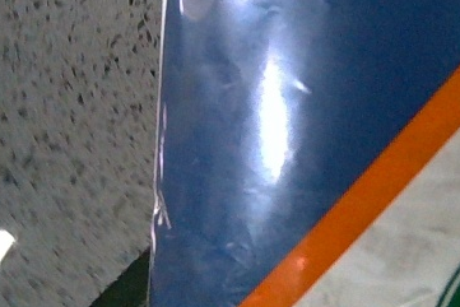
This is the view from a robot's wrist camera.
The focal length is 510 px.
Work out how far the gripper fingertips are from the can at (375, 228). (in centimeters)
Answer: Roughly 4 cm
